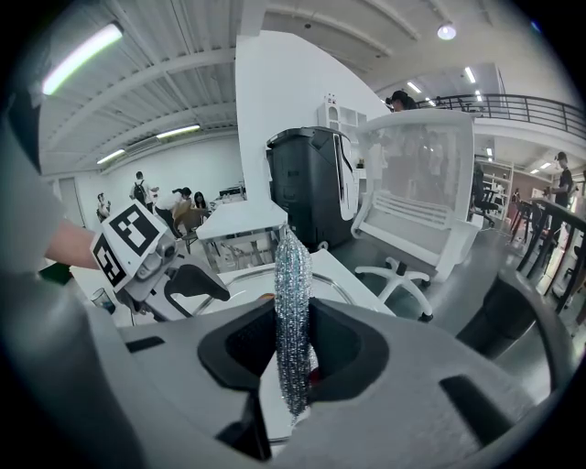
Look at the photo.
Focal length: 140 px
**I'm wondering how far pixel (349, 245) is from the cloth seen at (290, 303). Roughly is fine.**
The distance is about 137 centimetres.

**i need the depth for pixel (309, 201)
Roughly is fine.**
Pixel (309, 201) sits about 104 centimetres away.

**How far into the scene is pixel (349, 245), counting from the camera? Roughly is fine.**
About 134 centimetres.

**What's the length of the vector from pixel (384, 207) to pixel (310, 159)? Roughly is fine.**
About 62 centimetres apart.

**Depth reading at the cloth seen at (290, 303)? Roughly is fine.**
I'd estimate 9 centimetres.

